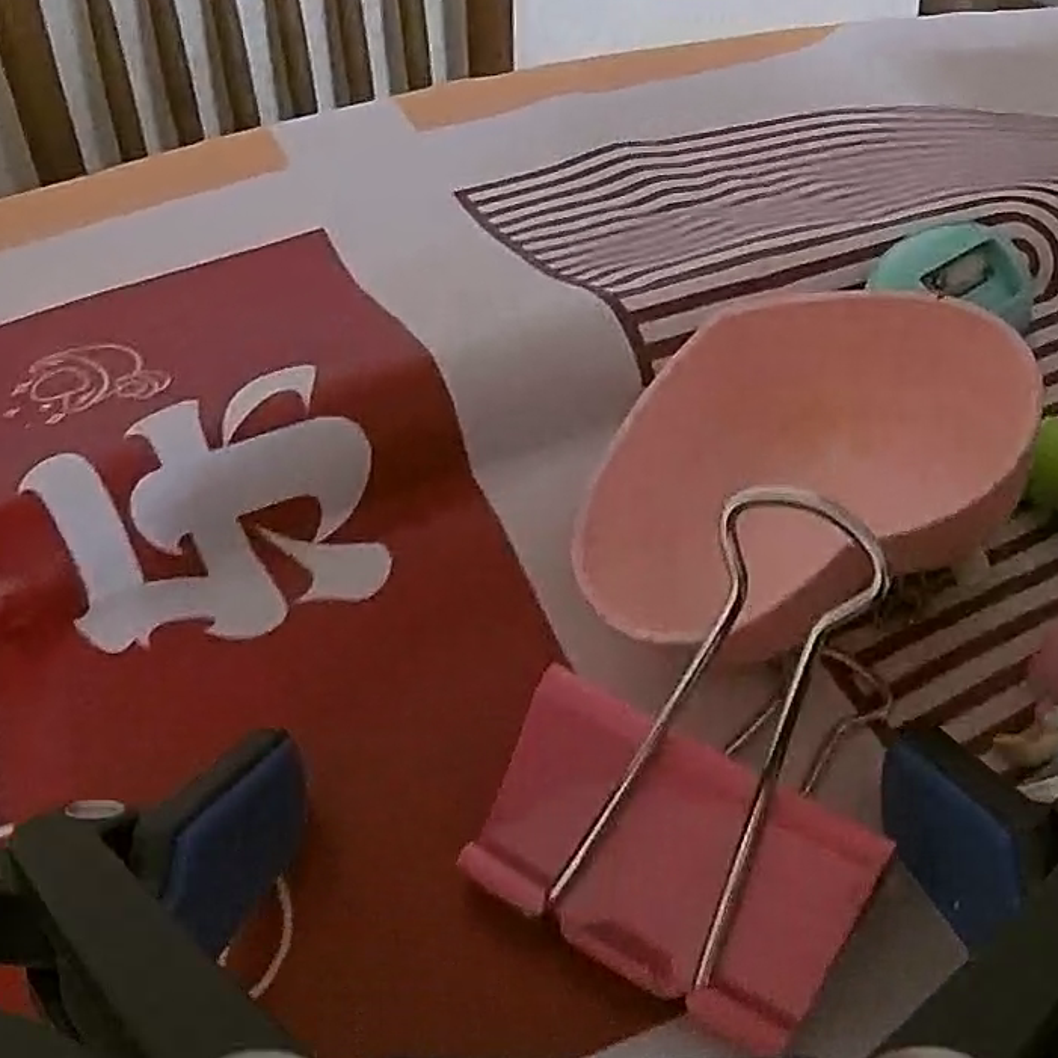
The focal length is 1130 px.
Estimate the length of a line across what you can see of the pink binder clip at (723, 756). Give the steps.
Real size ≈ 6.9 cm
Edge pixels: (606, 966), (856, 519)
Apparent size = √((856 − 606)² + (966 − 519)²) = 512 px
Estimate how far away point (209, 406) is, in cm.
20.1
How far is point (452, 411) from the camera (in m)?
0.20
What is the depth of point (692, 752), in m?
0.14
